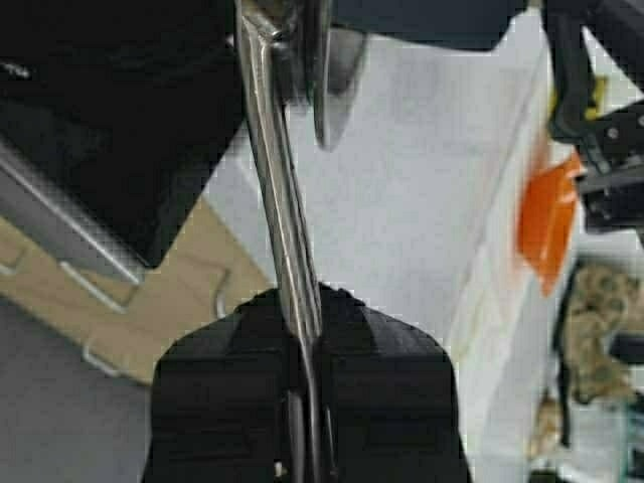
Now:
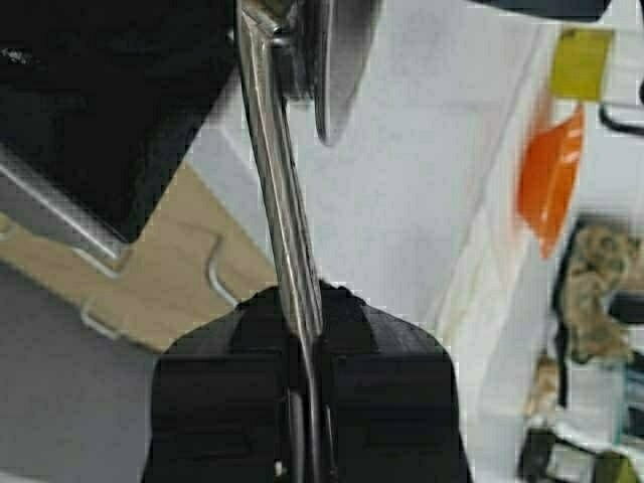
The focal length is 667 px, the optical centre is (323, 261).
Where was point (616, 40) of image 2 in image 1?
[608, 89]
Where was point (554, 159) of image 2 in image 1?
[554, 199]
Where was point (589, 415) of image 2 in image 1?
[591, 455]
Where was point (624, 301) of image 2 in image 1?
[624, 341]
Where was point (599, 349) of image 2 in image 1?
[600, 389]
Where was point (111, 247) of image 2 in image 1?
[134, 271]
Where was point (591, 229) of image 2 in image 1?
[590, 270]
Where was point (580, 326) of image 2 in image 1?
[580, 366]
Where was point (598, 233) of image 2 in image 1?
[597, 274]
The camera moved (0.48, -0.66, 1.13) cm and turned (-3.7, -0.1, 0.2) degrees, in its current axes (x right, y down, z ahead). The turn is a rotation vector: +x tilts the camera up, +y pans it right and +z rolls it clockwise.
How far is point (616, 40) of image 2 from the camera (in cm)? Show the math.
Same point in image 1: (608, 89)
Lens distortion: small
Corrected for the turn = (608, 89) rotated by (3.7, 0.1, -0.2) degrees = (614, 41)
Shift in x = 614 - 616 = -2 px, too small to triangulate
Estimated depth ~ 70.5 cm
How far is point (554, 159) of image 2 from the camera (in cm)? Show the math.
Same point in image 1: (554, 199)
Lens distortion: small
Corrected for the turn = (554, 199) rotated by (3.7, 0.1, -0.2) degrees = (557, 154)
Shift in y = 154 - 159 = -5 px, too small to triangulate
Estimated depth ~ 69.2 cm
